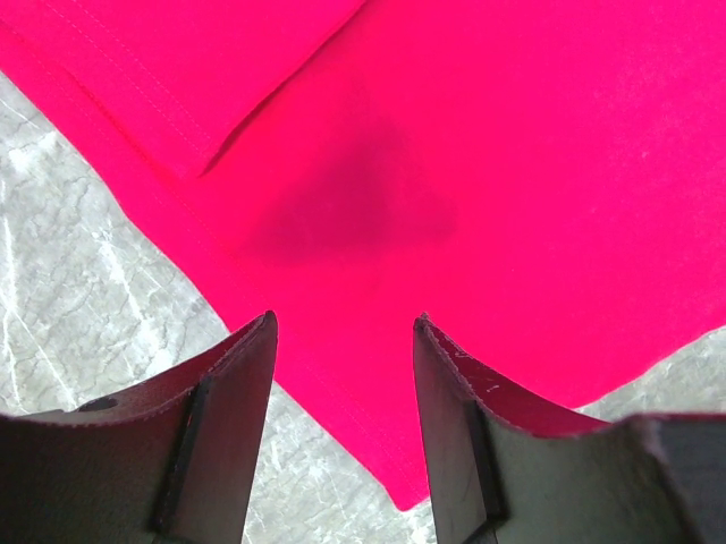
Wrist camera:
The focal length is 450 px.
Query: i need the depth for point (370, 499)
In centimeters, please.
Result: It's roughly 26.3 cm from the lens.
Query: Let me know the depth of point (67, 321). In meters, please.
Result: Depth: 0.205 m.
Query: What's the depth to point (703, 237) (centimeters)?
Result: Its depth is about 21.3 cm.
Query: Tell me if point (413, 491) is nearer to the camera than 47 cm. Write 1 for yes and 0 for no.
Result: 1
